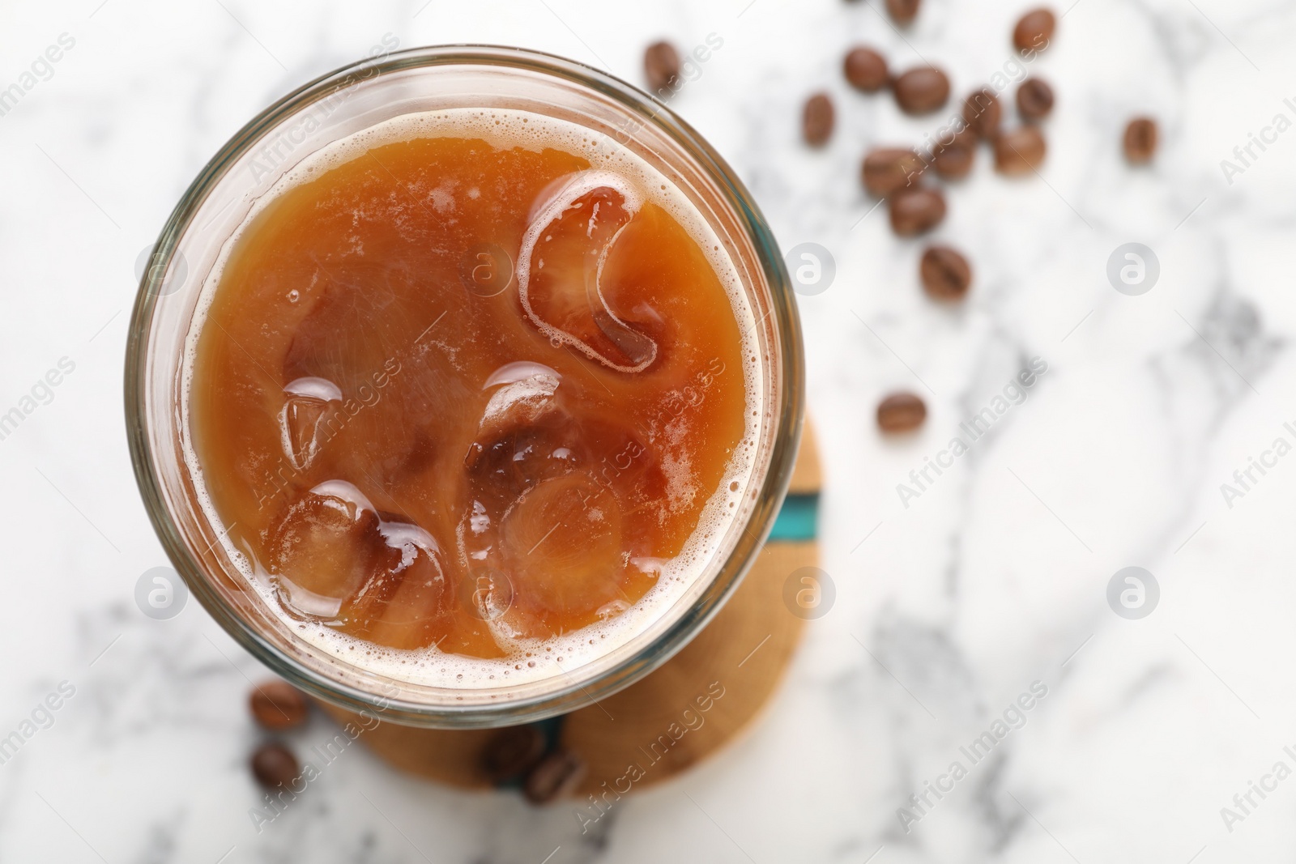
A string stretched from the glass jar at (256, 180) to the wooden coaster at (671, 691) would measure 98 millimeters.
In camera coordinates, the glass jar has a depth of 205 millimeters.
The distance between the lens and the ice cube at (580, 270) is 198 millimeters.
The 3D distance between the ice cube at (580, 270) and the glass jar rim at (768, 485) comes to 38 millimeters.
